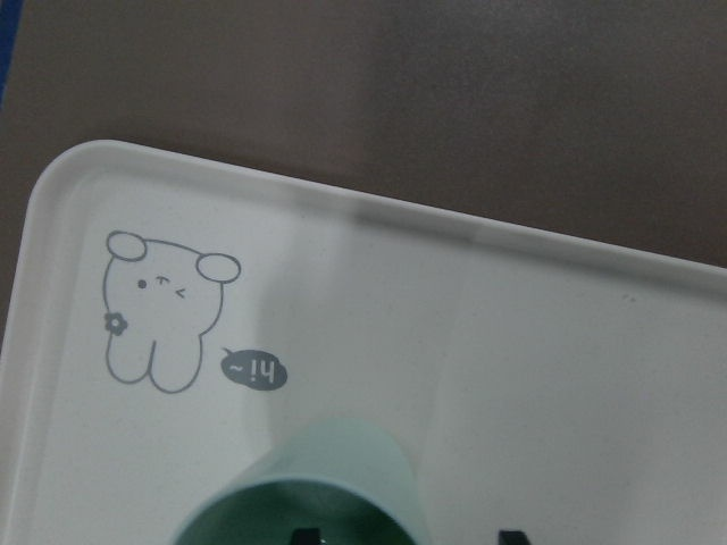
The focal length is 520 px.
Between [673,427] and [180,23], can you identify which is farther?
[180,23]

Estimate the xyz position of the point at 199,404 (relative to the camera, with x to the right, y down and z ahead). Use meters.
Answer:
(-0.070, 0.057, 0.223)

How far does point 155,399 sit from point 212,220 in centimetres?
8.1

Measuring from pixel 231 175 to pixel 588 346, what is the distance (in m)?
0.158

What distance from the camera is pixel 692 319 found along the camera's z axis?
0.200m

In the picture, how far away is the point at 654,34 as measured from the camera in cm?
20.2

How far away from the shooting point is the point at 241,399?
0.221 metres

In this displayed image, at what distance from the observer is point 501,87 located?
0.686ft

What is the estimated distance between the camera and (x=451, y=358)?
211mm

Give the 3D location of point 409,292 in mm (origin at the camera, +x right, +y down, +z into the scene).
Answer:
(19, 9, 212)

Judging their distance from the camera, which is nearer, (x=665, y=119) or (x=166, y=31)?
(x=665, y=119)

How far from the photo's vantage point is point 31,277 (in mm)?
223

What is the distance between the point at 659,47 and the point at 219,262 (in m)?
0.195

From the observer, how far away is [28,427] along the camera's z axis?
229 mm

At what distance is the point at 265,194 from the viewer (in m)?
0.215

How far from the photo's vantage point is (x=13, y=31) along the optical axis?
231 mm

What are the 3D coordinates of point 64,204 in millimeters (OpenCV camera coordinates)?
(-128, -28, 223)

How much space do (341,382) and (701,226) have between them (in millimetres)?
154

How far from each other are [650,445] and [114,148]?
0.804 feet

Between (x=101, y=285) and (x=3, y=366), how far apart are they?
0.054 meters

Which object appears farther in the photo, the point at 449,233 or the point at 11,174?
the point at 11,174
